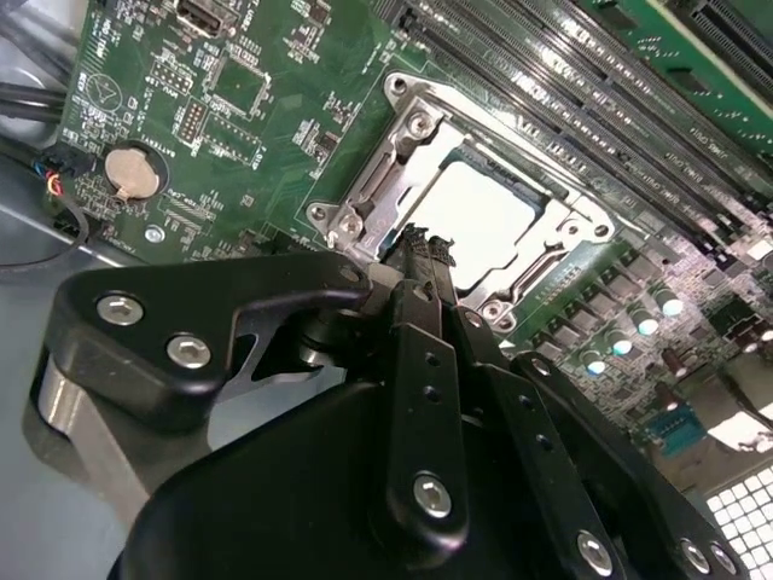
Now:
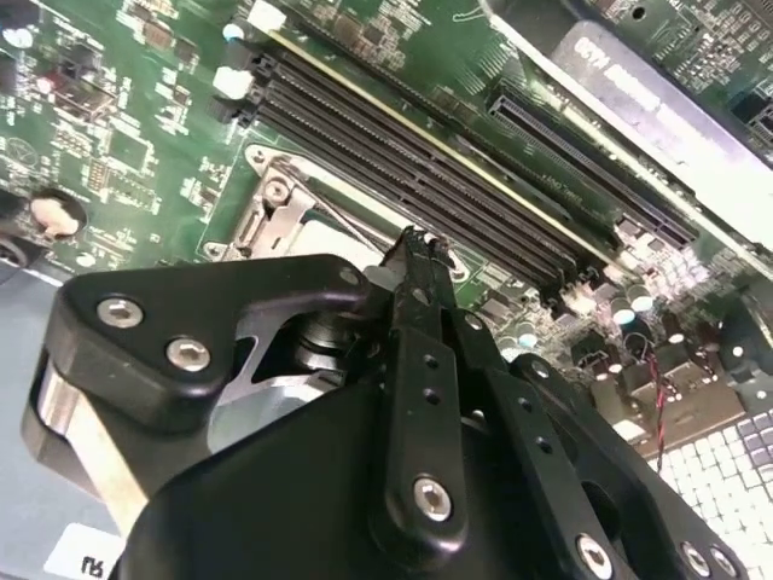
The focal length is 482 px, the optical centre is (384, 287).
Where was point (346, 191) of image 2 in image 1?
[495, 128]
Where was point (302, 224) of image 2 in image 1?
[441, 168]
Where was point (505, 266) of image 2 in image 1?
[660, 214]
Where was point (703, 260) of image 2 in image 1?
out of view
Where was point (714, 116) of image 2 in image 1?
out of view
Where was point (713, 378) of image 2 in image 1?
out of view
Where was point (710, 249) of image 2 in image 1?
out of view
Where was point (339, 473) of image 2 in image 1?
on the gripper
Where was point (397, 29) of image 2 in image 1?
out of view
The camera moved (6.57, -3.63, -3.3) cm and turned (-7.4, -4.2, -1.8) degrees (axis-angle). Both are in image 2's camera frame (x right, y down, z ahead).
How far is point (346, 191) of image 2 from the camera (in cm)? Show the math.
Match in image 1: (495, 128)
Lens distortion: small
Without the rotation = (495, 128) rotated by (7.4, 4.2, 1.8) degrees = (546, 56)
Parallax in x = 546 - 346 = 200 px
Pixels from centre = 546 - 384 = 162 px
Depth = (focal length * move right - pixels from centre * move ahead) / parallax = (482 * 6.57 - 162 * (-3.3)) / 200 = (3166.74 - (-534.6)) / 200 = 3701.34 / 200 = 18.5 cm
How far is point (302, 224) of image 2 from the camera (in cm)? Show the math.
Match in image 1: (441, 168)
Lens distortion: small
Without the rotation = (441, 168) rotated by (7.4, 4.2, 1.8) degrees = (485, 100)
Parallax in x = 485 - 302 = 183 px
Pixels from centre = 485 - 384 = 101 px
Depth = (focal length * move right - pixels from centre * move ahead) / parallax = (482 * 6.57 - 101 * (-3.3)) / 183 = (3166.74 - (-333.3)) / 183 = 3500.04 / 183 = 19.1 cm
